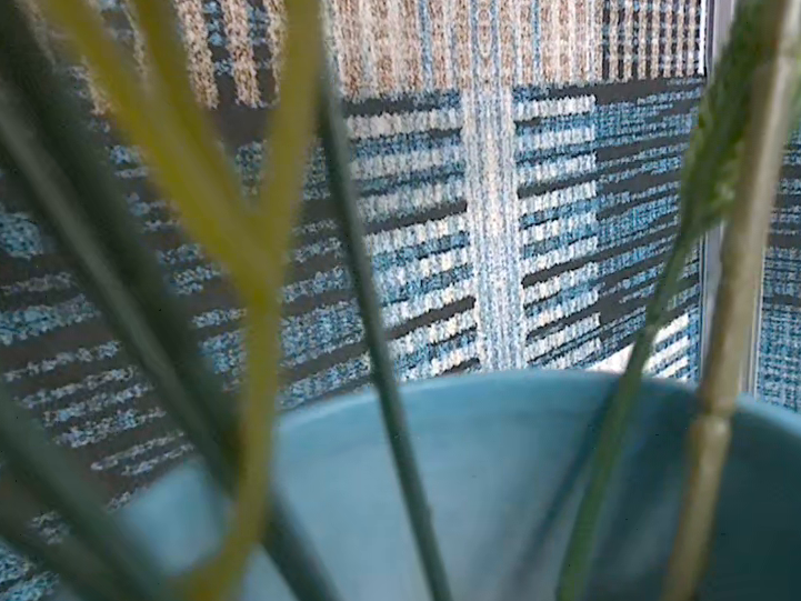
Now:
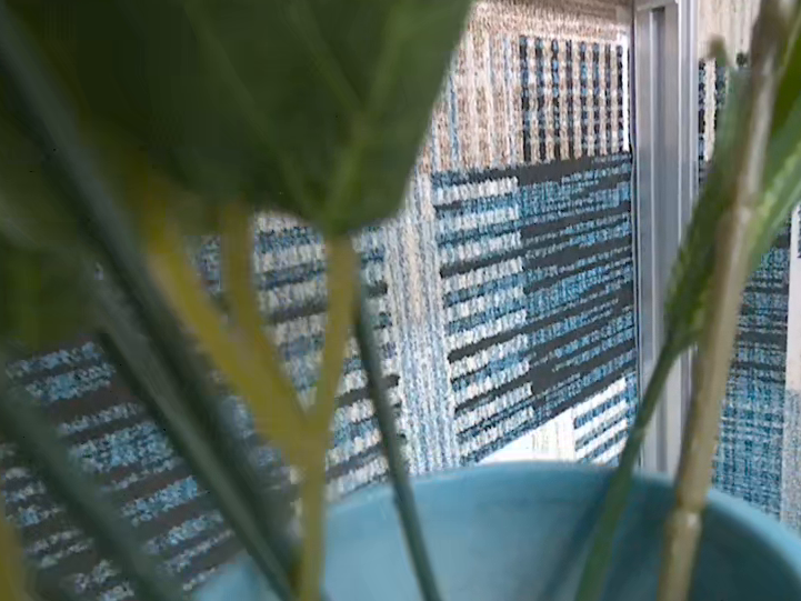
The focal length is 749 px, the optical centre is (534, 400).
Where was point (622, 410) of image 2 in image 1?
[684, 346]
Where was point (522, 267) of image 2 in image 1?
[596, 191]
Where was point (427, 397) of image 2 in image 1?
[500, 321]
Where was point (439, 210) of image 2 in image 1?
[519, 126]
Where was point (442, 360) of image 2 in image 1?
[516, 284]
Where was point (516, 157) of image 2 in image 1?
[594, 73]
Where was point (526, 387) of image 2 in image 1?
[594, 317]
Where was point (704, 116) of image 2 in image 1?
hidden
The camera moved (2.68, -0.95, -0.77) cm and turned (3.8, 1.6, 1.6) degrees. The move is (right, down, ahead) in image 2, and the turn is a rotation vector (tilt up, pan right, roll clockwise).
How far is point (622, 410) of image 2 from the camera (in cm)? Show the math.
Same point in image 1: (684, 346)
Lens distortion: small
With the camera's turn undone = (684, 346) rotated by (-3.8, -1.6, -1.6) degrees = (661, 392)
Shift in x = 661 - 622 = 39 px
Pixels from centre = 661 - 534 = 127 px
Depth = (focal length · move right - pixels from centre · move ahead) / shift = (749 · 2.68 - 127 · (-0.77)) / 39 = (2007.32 - (-97.79)) / 39 = 2105.11 / 39 = 54.0 cm
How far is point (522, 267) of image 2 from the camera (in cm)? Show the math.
Same point in image 1: (596, 191)
Lens distortion: small, but non-square pixels can throw off triangulation
Estimated depth ≈ 42.1 cm
